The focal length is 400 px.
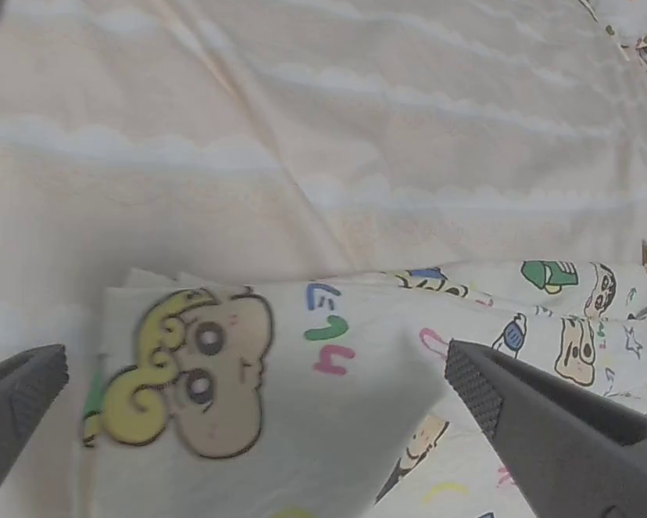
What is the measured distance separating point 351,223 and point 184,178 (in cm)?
7.6

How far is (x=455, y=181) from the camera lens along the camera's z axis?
0.23 m

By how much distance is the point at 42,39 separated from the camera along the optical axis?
14.0cm

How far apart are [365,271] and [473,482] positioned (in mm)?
92

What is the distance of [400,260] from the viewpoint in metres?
0.19

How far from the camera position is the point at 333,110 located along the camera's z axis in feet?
0.67

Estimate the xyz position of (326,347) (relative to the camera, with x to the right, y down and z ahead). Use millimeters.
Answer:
(1, 25, 119)

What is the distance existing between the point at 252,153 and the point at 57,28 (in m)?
0.12

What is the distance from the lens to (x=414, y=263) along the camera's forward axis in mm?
194

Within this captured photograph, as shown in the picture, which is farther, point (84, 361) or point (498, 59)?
point (498, 59)

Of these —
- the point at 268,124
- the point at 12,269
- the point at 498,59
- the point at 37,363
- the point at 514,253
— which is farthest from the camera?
the point at 498,59

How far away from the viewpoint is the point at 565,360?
0.639ft

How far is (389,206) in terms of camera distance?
199 millimetres

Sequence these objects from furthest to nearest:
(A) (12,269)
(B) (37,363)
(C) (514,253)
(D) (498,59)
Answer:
1. (D) (498,59)
2. (C) (514,253)
3. (A) (12,269)
4. (B) (37,363)

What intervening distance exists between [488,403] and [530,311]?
0.396ft

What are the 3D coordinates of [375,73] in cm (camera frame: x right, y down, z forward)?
(3.5, -11.2, 23.5)

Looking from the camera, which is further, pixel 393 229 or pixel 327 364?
pixel 393 229

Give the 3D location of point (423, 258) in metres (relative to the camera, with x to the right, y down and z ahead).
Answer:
(0.047, 0.001, 0.197)

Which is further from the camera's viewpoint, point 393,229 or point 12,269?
point 393,229

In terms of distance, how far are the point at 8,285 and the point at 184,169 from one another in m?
0.08

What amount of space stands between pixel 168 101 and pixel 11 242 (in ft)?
0.29

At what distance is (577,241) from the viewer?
0.28m

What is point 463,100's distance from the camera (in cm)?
27.1
